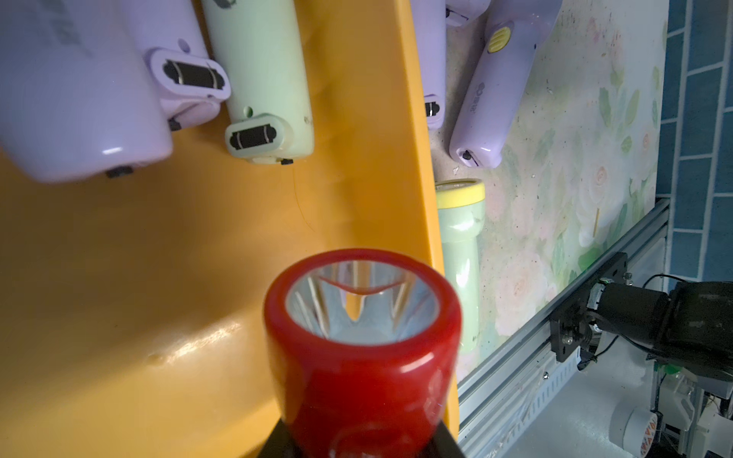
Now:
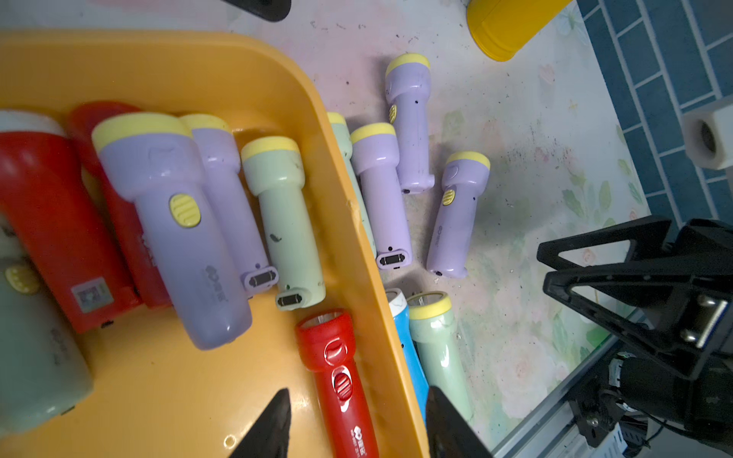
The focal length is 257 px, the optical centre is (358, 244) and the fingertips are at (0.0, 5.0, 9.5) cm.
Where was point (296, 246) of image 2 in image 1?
[264, 30]
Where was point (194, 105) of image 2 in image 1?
out of view
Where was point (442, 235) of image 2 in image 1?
[483, 96]
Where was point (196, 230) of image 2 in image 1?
out of view
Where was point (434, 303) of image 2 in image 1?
[465, 188]
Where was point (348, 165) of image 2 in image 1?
out of view
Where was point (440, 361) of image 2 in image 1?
[458, 268]
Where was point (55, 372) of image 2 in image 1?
out of view
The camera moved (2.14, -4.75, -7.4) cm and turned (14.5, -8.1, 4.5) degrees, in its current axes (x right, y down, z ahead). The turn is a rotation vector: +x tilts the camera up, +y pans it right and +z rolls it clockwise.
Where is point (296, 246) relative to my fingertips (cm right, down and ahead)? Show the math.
Match in image 1: (264, 30)
Lens distortion: small
Corrected for the turn = (264, 30) rotated by (-14.5, 8.1, -4.5) degrees = (303, 133)
Shift in y = 133 - 246 = -113 px
Pixels from centre = 133 - 244 = -111 px
Depth = (focal length * move down - pixels from centre * move ahead) / shift = (257 * (-4.75) - (-111) * (-7.4)) / (-113) = (-1220.75 - 821.4) / (-113) = -2042.15 / (-113) = 18.1 cm
Right of the camera = (x - centre x) * depth / focal length = (296 - 358) * 18.1 / 257 = -4.4 cm
Down from the camera = (y - centre y) * depth / focal length = (246 - 244) * 18.1 / 257 = 0.1 cm
From the fingertips = (right, down, depth) - fingertips = (-4.4, 0.1, 18.1) - (0.0, 5.0, 9.5) = (-4.4, -4.9, 8.6) cm
Between the fingers? no
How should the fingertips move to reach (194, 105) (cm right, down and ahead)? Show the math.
Match in image 1: out of view, so can't triangulate
Estimated depth ≈ 19.4 cm
Right of the camera ≈ -12.4 cm
Down from the camera ≈ -9.9 cm
From the fingertips = (right, down, depth) - fingertips = (-12.4, -9.9, 19.4) - (0.0, 5.0, 9.5) = (-12.4, -14.9, 9.9) cm
Between the fingers? no
